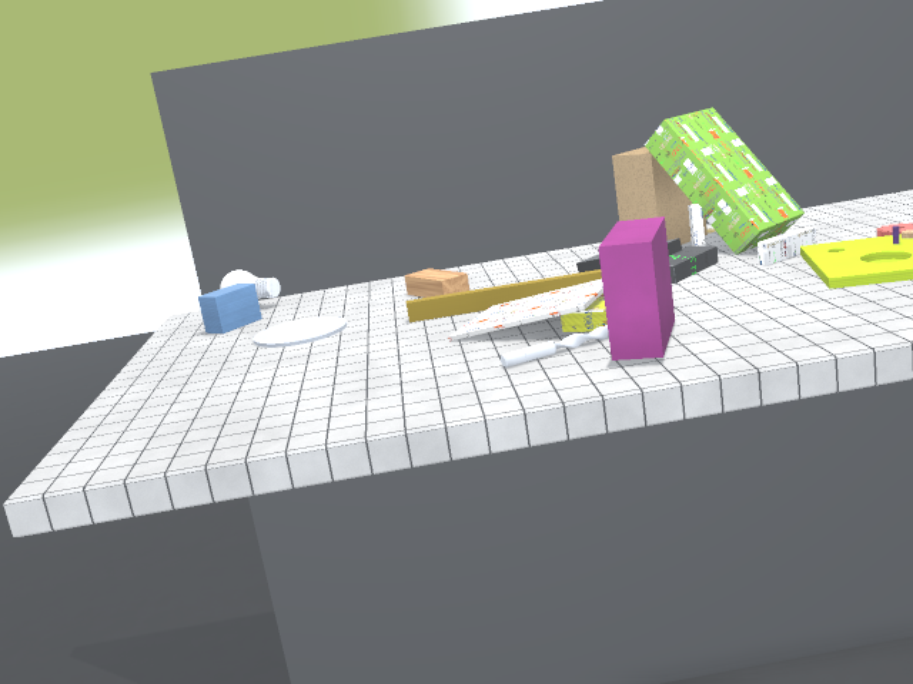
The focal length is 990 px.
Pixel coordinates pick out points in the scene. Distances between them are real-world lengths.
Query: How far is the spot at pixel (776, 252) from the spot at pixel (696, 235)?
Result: Roughly 10.1 centimeters.
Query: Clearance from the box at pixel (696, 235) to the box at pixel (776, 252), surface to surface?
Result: Roughly 8.1 centimeters.
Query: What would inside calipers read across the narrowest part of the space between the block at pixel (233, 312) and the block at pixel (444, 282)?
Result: Roughly 17.9 centimeters.
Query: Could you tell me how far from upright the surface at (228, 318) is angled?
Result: Roughly 0 degrees.
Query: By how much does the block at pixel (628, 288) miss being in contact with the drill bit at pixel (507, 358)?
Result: Roughly 0.6 centimeters.
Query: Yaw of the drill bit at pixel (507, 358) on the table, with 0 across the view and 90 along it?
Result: Roughly 24 degrees.
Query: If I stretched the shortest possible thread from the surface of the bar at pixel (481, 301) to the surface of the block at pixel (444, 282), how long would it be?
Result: Roughly 6.3 centimeters.
